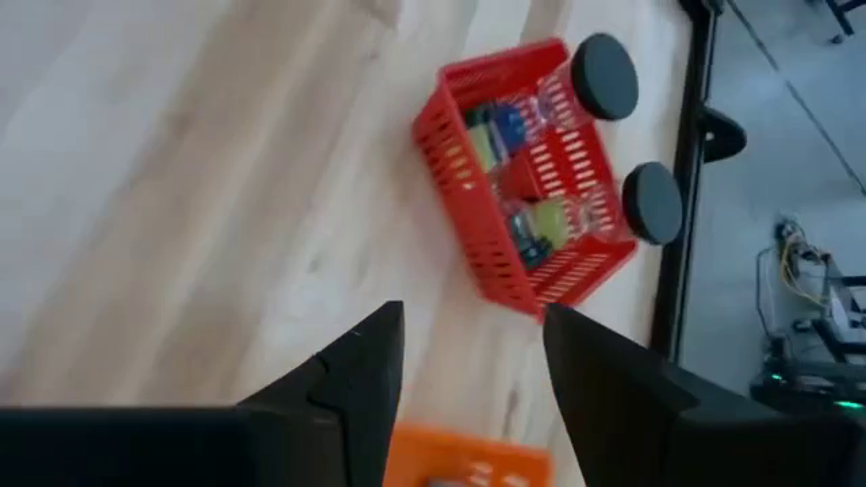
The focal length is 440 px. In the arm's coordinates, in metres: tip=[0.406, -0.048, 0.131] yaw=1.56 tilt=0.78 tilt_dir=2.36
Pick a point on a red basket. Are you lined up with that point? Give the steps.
Red basket: at (528, 203)
Spot straight below the gripper: (295, 319)
Error right in the image ≈ 0.145 m
Error up in the image ≈ 0.079 m
Image right, in the arm's axes = (cos(yaw), sin(yaw)) = (cos(1.56), sin(1.56)) = (0.011, 1.000)
Image up, in the arm's axes = (-sin(yaw), cos(yaw)) = (-1.000, 0.011)
Move = error right × image right + error up × image up = 0.145 × (0.011, 1.000) + 0.079 × (-1.000, 0.011) = (-0.077, 0.146) m
Goal = tip + move = (0.406, -0.048) + (-0.077, 0.146) = (0.329, 0.098) m
Length of the move = √((-0.077)² + 0.146²) = 0.165 m
Lined up (within 0.02 m)? 0.165 ≥ 0.02, so no
